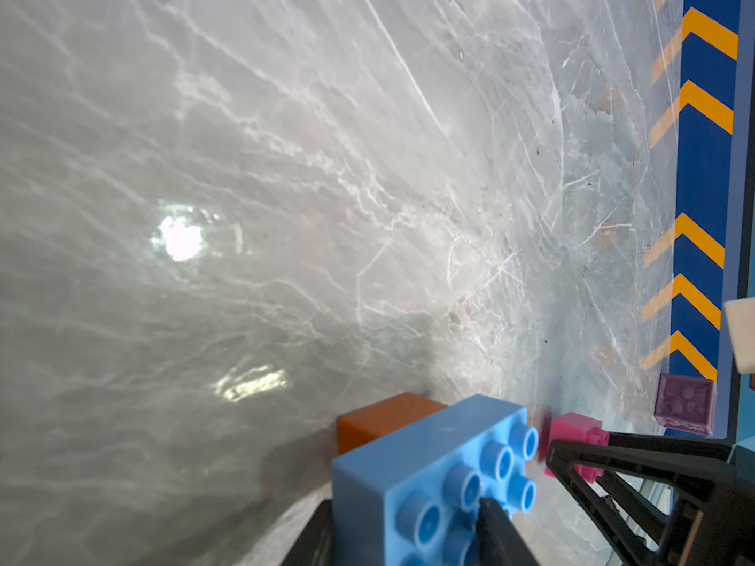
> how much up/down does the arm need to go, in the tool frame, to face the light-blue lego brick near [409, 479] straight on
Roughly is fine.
up: 23 mm
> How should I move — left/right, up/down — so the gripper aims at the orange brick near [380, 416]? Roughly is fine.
left: 9 mm, then up: 11 mm
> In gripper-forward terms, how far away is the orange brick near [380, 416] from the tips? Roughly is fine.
25 mm
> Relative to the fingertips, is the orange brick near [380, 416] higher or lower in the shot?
higher
